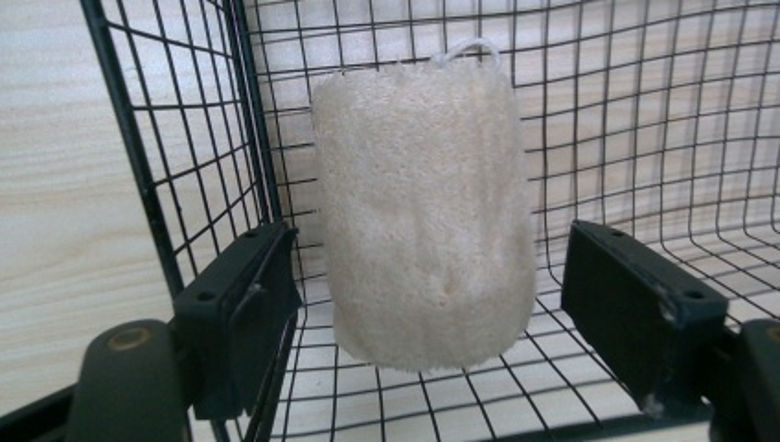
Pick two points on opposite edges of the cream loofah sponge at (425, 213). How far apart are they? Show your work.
Real span ≈ 7.6 cm
Edge pixels: (406, 64), (445, 367)
Span in the image = √((445 − 406)² + (367 − 64)²) = 305 px
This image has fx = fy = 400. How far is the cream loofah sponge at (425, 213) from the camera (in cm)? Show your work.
Distance = focal length × real span ÷ span in the image = 400 × 7.6 ÷ 305 = 10.0 cm
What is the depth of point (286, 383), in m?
0.181
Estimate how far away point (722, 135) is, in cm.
16.8
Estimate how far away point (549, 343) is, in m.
0.189
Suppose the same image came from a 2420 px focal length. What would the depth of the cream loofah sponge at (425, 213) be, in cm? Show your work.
Distance = focal length × real span ÷ span in the image = 2420 × 7.6 ÷ 305 = 60.3 cm
